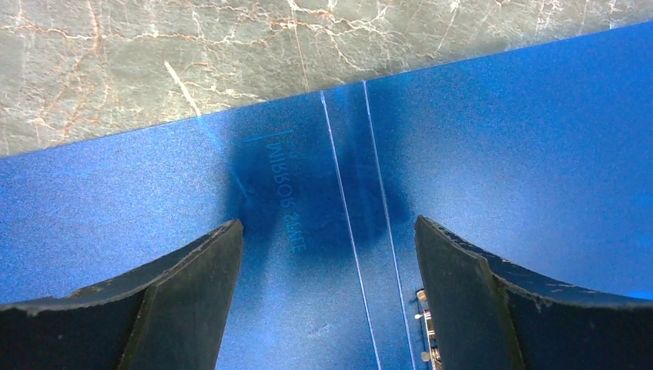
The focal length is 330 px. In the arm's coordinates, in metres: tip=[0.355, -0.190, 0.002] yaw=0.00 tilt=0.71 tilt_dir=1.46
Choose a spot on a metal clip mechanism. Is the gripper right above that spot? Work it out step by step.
Metal clip mechanism: pixel (429, 354)
Spot straight below the gripper: (326, 225)
Error right in the image ~ 0.053 m
Error up in the image ~ -0.072 m
Image right, in the arm's axes = (cos(yaw), sin(yaw)) = (cos(0.00), sin(0.00)) = (1.000, 0.000)
Image up, in the arm's axes = (-sin(yaw), cos(yaw)) = (0.000, 1.000)
Move = error right * image right + error up * image up = 0.053 * (1.000, 0.000) + (-0.072) * (0.000, 1.000) = (0.053, -0.072) m
Goal = tip + move = (0.355, -0.190) + (0.053, -0.072) = (0.408, -0.262) m
Length of the move = sqrt(0.053**2 + (-0.072)**2) = 0.089 m
Lined up (within 0.02 m)? 0.089 >= 0.02, so no
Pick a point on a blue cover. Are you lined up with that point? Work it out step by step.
Blue cover: pixel (497, 142)
Spot straight below the gripper: (326, 225)
Error right in the image ~ 0.079 m
Error up in the image ~ 0.037 m
Image right, in the arm's axes = (cos(yaw), sin(yaw)) = (cos(0.00), sin(0.00)) = (1.000, 0.000)
Image up, in the arm's axes = (-sin(yaw), cos(yaw)) = (0.000, 1.000)
Move = error right * image right + error up * image up = 0.079 * (1.000, 0.000) + 0.037 * (0.000, 1.000) = (0.079, 0.037) m
Goal = tip + move = (0.355, -0.190) + (0.079, 0.037) = (0.434, -0.153) m
Length of the move = sqrt(0.079**2 + 0.037**2) = 0.087 m
Lined up (within 0.02 m)? 0.087 >= 0.02, so no
